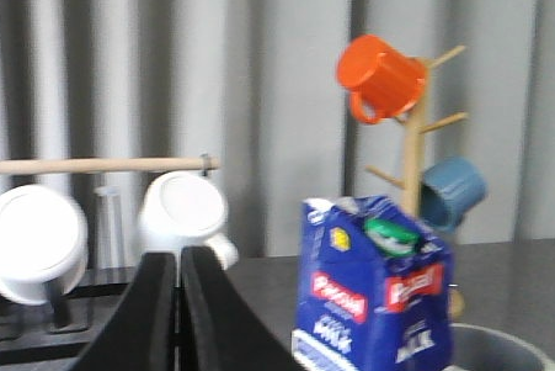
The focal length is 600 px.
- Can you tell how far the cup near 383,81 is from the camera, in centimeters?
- About 64.7 cm.
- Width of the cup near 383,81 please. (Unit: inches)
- About 3.7 in.
